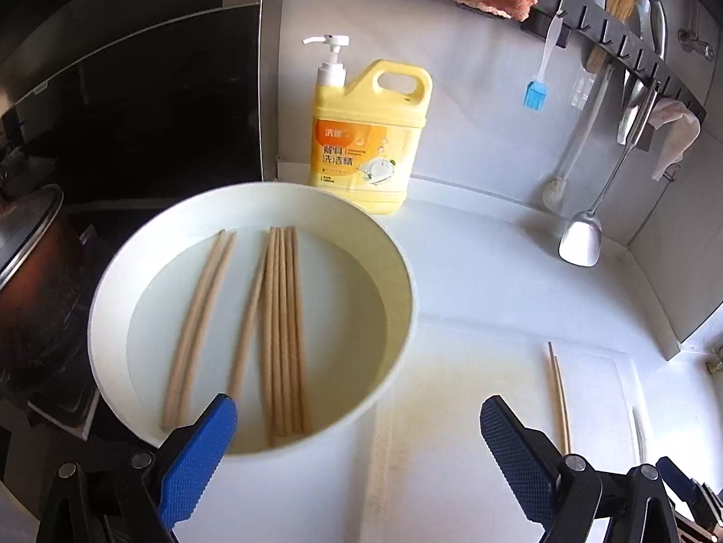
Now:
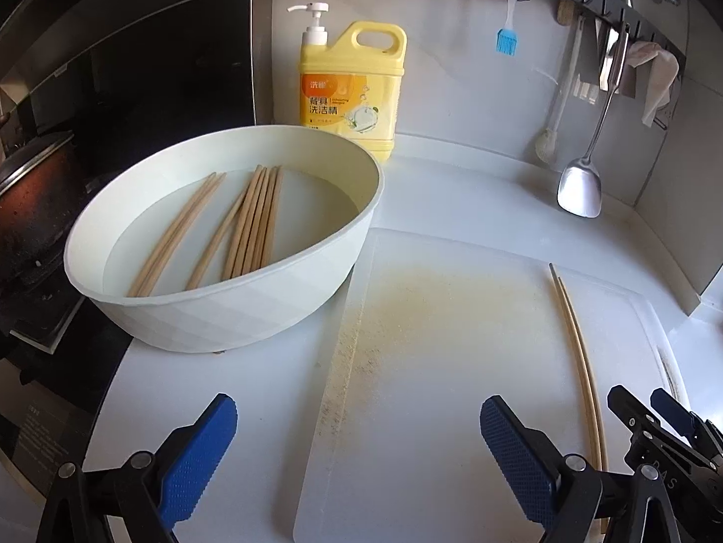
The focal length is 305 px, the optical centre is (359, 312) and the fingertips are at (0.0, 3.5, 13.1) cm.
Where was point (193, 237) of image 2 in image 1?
[218, 322]
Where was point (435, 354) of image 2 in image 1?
[451, 448]
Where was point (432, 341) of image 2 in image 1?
[449, 437]
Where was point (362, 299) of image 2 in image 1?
[391, 401]
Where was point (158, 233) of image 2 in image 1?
[177, 316]
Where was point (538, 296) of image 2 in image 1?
[535, 379]
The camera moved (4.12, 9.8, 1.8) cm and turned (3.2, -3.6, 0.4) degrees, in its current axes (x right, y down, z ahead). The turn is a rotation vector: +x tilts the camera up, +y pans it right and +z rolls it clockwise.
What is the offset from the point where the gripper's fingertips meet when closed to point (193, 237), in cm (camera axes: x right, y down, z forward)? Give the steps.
Same point in image 1: (218, 322)
Lens distortion: too large to triangulate
Depth ~ 24.6 cm
Right of the camera ~ -15.3 cm
Down from the camera ~ -6.9 cm
From the fingertips = (right, down, depth) - fingertips = (-15.3, -6.9, 24.6) - (0.0, 3.5, 13.1) = (-15.3, -10.4, 11.5) cm
If I closed now, would that point be between the fingertips? no
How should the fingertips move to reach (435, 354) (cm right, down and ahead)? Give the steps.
Same point in image 1: (451, 448)
Lens distortion: too large to triangulate
Depth ~ 19.9 cm
Right of the camera ~ 5.1 cm
Down from the camera ~ 2.8 cm
From the fingertips = (right, down, depth) - fingertips = (5.1, 2.8, 19.9) - (0.0, 3.5, 13.1) = (5.1, -0.7, 6.8) cm
If I closed now, would that point be between the fingertips? no
